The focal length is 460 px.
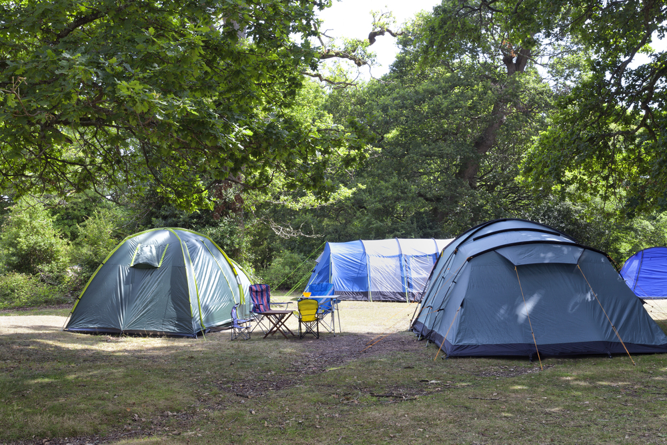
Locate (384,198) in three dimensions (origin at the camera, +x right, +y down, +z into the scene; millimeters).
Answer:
(2416, -1137, 21891)

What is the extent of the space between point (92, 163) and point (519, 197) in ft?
62.8

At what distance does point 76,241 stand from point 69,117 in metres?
16.6

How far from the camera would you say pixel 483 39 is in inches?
569

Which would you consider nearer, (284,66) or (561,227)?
(284,66)

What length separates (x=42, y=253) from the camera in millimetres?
15945

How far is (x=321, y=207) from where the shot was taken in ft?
75.2

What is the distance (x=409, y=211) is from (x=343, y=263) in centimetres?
785

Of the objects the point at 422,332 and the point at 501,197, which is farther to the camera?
the point at 501,197

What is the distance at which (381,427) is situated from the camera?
4.09 meters

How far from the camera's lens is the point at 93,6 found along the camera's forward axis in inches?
217

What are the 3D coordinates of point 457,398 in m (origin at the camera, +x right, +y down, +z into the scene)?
(1.31, 1.85, 4.86)

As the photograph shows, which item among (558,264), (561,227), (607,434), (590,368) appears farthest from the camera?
(561,227)

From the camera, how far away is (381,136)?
2238 centimetres

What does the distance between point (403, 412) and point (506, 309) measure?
2990 mm

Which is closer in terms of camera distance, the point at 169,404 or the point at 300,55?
the point at 169,404

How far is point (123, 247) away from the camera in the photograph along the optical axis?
31.0 ft

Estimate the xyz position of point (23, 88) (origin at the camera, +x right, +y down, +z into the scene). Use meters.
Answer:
(-2.98, -1.29, 4.44)

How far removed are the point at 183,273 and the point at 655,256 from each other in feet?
44.1

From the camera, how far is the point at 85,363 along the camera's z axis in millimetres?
6375

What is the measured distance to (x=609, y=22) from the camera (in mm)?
8805

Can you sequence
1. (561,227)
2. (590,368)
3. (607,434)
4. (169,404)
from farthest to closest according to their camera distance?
1. (561,227)
2. (590,368)
3. (169,404)
4. (607,434)

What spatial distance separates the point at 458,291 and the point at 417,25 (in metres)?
17.3
